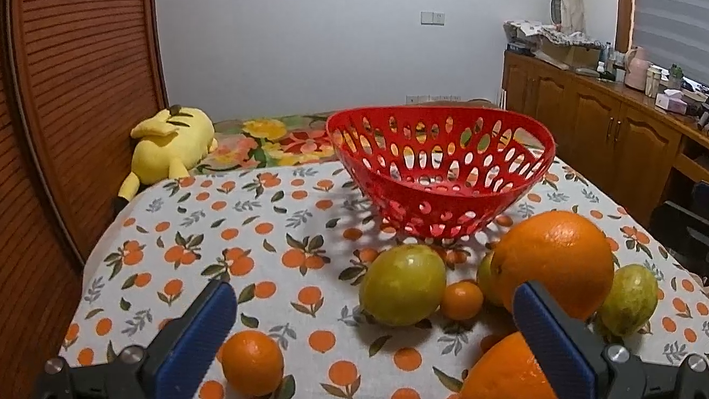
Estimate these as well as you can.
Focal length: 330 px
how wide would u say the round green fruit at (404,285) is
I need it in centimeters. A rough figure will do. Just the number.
6
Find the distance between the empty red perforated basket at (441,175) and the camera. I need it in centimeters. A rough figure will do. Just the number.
45
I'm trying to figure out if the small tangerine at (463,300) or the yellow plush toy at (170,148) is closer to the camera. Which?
small tangerine
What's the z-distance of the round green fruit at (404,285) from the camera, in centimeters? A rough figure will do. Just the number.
22
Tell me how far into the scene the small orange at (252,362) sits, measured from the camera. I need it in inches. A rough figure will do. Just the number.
7
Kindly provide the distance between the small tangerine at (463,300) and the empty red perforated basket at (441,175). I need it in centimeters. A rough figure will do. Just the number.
23
